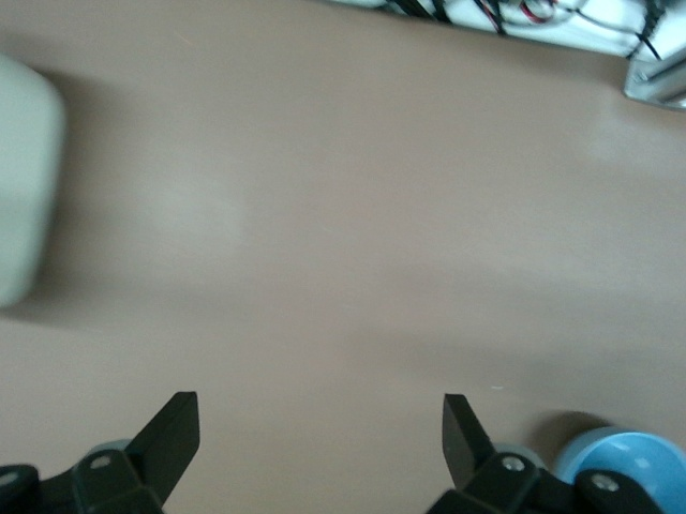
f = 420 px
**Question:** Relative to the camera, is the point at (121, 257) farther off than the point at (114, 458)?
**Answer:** yes

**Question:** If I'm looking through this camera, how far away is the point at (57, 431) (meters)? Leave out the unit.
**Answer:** 0.451

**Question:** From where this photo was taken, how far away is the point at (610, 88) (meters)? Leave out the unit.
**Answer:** 0.436

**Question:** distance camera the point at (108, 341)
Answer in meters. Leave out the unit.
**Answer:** 0.447

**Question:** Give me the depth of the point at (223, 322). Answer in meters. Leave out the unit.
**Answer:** 0.446

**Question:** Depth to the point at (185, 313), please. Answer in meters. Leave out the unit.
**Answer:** 0.445

